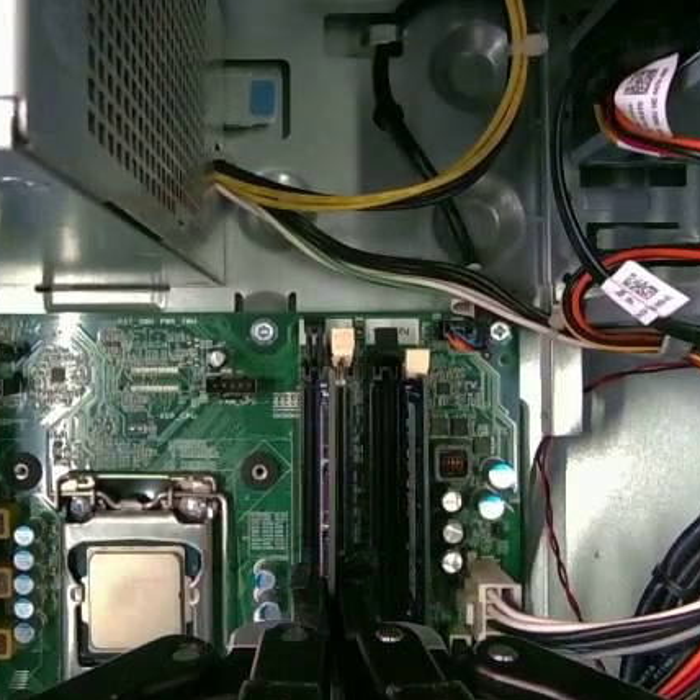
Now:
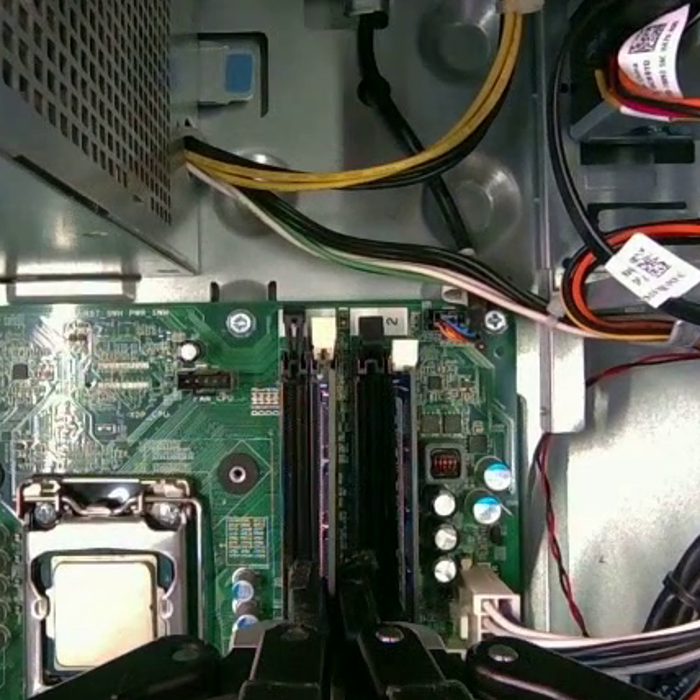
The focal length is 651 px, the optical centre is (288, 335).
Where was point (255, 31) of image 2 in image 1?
[278, 59]
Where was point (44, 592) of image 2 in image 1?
[80, 580]
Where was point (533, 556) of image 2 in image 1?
[534, 550]
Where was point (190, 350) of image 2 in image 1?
[218, 357]
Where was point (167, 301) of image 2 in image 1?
[194, 311]
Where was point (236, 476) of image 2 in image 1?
[258, 474]
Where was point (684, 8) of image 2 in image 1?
[673, 57]
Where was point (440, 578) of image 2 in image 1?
[448, 569]
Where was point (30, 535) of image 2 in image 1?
[66, 527]
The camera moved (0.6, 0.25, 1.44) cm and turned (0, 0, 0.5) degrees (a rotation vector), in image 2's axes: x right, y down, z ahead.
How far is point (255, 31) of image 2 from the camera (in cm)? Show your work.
Same point in image 1: (278, 59)
Lens distortion: small
With the camera's turn undone = (278, 59) rotated by (0, 0, -0.5) degrees = (276, 59)
Shift in y = 59 - 31 = 28 px
Pixels from centre = 59 - 335 = -276 px
Depth = (focal length · move down - pixels from centre · move ahead) / shift = (651 · 0.25 - (-276) · 1.44) / 28 = (162.75 - (-397.44)) / 28 = 560.19 / 28 = 20.0 cm
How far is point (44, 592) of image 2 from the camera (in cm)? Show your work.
Same point in image 1: (80, 580)
Lens distortion: small
With the camera's turn undone = (80, 580) rotated by (0, 0, -0.5) degrees = (82, 582)
Shift in x = 82 - 44 = 38 px
Pixels from centre = 82 - 288 = -206 px
Depth = (focal length · move right - pixels from centre · move ahead) / shift = (651 · 0.6 - (-206) · 1.44) / 38 = (390.6 - (-296.64)) / 38 = 687.24 / 38 = 18.1 cm
